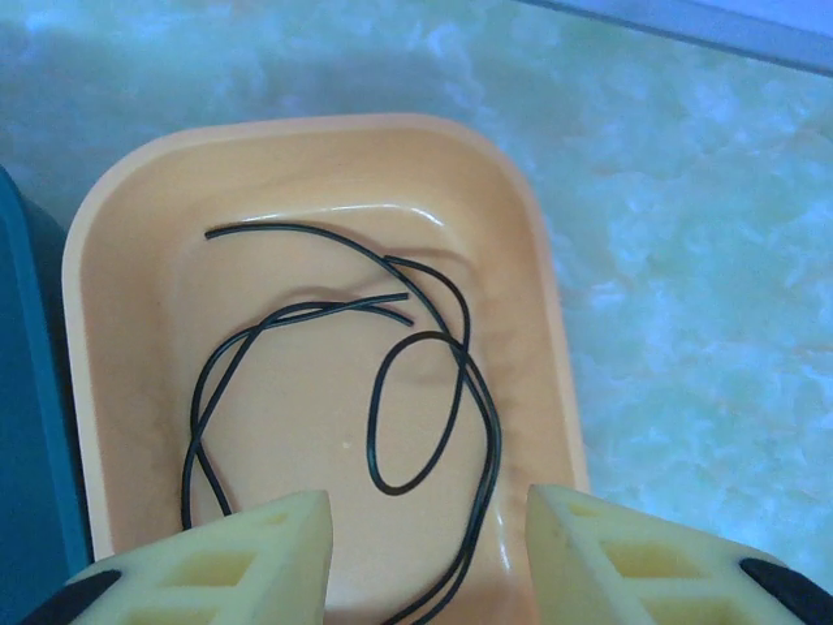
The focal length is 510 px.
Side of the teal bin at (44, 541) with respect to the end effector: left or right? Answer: left
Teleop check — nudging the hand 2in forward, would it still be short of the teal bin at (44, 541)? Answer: yes
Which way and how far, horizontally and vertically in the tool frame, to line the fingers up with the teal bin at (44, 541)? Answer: left by 6.1in / down by 3.9in
